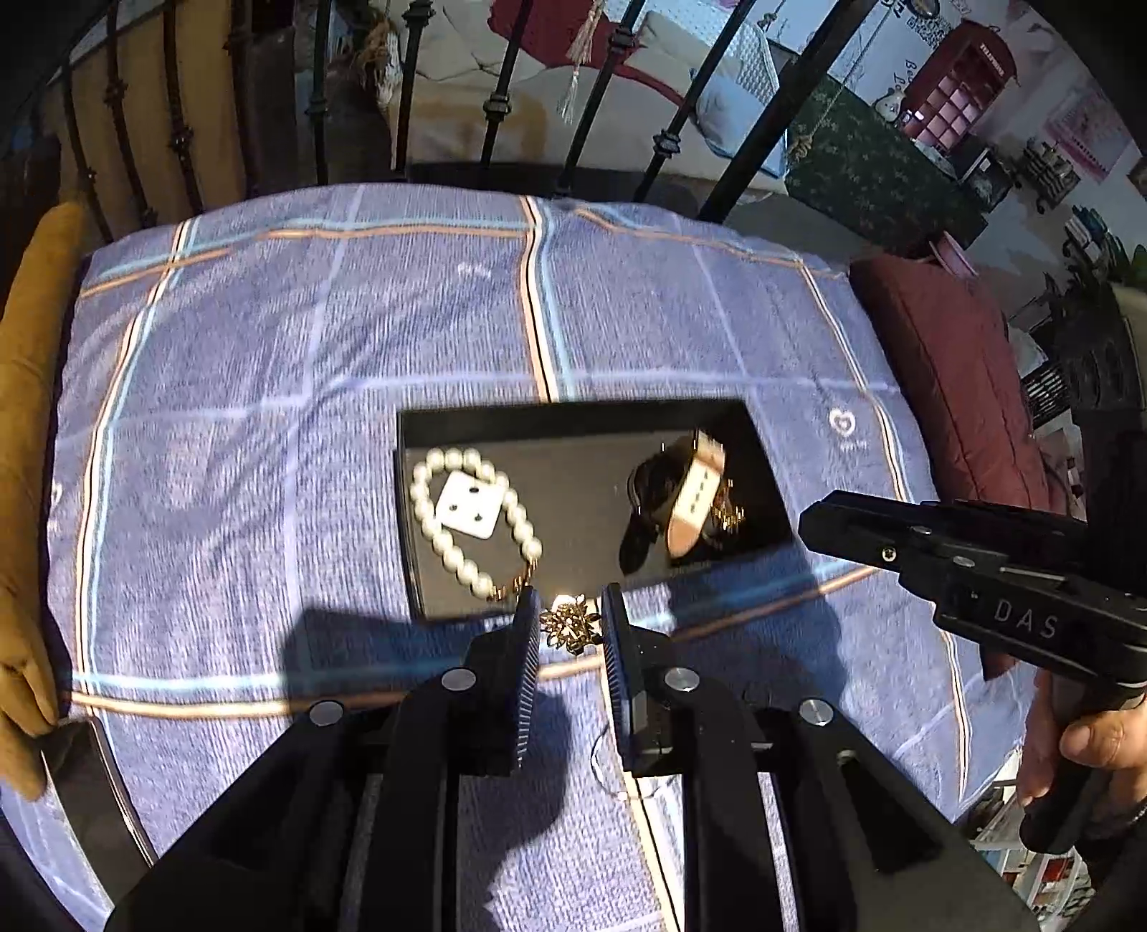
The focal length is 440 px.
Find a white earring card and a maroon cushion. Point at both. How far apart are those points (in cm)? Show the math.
White earring card: pixel (469, 506), depth ~ 21.2 cm
Maroon cushion: pixel (945, 387), depth ~ 32.6 cm
Offset across the image ~ 45.2 cm
Depth offset = 32.6 - 21.2 = 11.4 cm
Straight-line distance = sqrt(offset across the image**2 + depth offset**2) = sqrt(45.2**2 + 11.4**2) = 46.6 cm
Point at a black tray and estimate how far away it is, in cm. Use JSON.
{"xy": [573, 419], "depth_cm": 22.9}
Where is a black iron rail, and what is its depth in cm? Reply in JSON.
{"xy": [494, 108], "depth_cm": 36.9}
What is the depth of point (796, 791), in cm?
5.2
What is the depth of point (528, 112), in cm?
70.6
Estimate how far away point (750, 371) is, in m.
0.318
